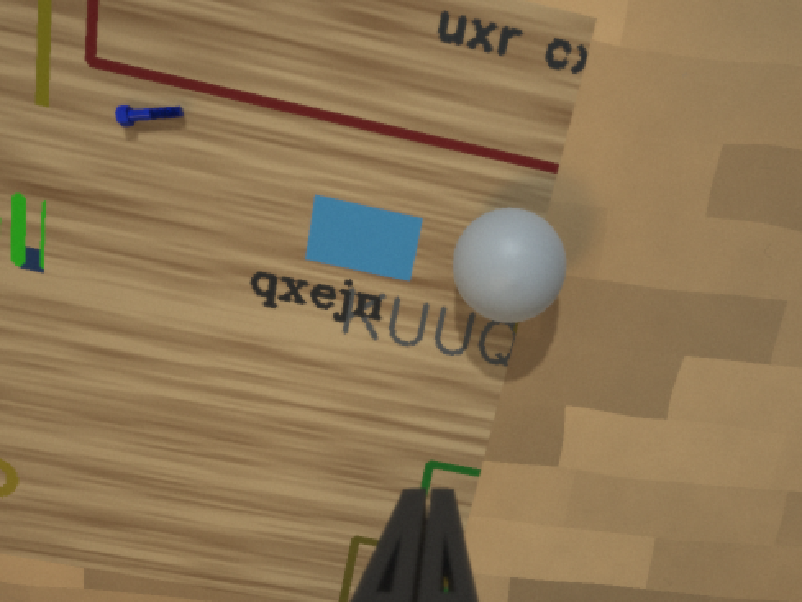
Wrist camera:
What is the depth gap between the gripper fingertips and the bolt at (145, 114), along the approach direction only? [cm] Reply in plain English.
15.1 cm along the approach axis.

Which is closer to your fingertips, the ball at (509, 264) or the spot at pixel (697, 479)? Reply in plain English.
The ball at (509, 264) sits closer.

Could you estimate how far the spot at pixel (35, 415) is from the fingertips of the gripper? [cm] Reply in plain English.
The spot at pixel (35, 415) is 23.5 cm away.

